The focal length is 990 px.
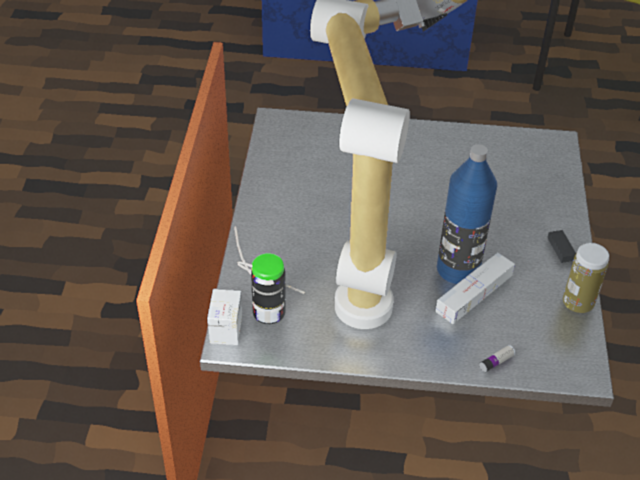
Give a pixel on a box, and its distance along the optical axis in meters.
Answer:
(474, 288), 1.911 meters

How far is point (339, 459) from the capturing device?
244.0 cm

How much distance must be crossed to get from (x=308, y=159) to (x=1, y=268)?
1.130 metres

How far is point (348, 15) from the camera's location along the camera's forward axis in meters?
1.856

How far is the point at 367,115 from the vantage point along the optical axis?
5.061 feet

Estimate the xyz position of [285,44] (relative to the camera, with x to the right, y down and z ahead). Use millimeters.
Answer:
(-124, -704, 3571)

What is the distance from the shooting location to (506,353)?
1.821 metres

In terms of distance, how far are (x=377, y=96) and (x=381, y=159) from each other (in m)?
0.107

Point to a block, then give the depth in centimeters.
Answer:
(561, 246), 202.0 centimeters

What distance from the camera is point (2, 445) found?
8.029 feet

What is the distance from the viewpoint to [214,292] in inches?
72.50

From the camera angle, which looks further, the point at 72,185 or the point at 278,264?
the point at 72,185

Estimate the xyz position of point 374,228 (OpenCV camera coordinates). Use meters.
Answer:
(0.094, -0.020, 1.707)

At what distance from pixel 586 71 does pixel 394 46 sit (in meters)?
0.709

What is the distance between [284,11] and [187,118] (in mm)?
518

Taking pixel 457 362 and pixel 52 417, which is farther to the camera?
pixel 52 417

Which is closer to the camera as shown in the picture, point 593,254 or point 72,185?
point 593,254

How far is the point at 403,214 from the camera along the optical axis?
6.898ft

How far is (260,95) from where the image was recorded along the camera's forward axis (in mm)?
3458
